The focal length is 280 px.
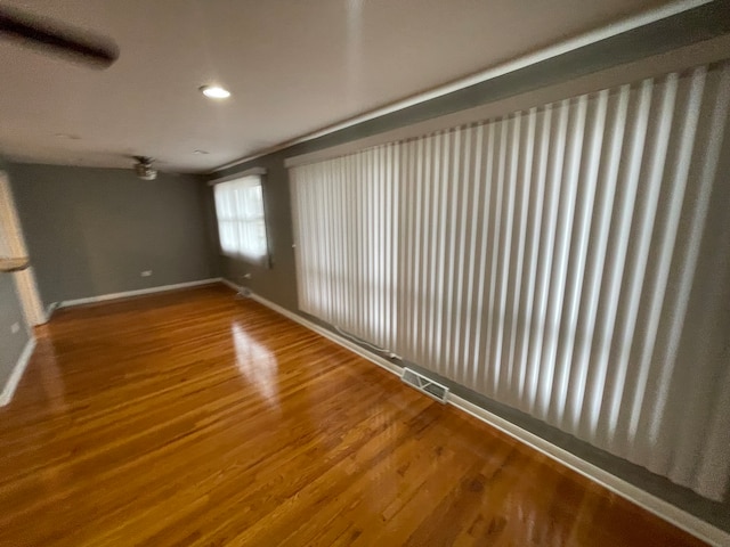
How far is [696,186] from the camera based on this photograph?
1103 millimetres

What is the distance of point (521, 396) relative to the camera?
1.72 metres

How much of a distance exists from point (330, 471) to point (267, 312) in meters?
3.01

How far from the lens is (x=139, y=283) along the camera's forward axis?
5.29 metres

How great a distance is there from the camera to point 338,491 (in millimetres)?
1491

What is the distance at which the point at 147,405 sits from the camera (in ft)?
7.20

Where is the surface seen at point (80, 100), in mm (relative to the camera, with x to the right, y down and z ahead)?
(-1881, -1142, 1879)

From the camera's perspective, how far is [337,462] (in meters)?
1.68

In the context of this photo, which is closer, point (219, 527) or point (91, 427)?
point (219, 527)

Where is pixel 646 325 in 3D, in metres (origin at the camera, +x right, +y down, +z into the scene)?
(1.25, 0.23, 1.26)

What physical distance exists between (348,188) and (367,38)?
1370mm

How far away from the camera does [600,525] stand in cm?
134

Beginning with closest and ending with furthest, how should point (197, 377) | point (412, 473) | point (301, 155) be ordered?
point (412, 473)
point (197, 377)
point (301, 155)

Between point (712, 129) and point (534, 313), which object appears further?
point (534, 313)

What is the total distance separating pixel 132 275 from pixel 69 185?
165 centimetres

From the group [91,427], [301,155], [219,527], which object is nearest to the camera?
[219,527]

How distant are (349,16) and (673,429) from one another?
2.24 m

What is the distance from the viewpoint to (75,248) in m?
4.63

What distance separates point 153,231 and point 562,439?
21.4 ft

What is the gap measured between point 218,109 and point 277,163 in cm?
142

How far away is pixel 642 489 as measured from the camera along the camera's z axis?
4.63ft

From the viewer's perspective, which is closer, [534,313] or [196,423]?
[534,313]

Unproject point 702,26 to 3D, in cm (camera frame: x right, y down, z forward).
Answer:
(129, -95, 109)
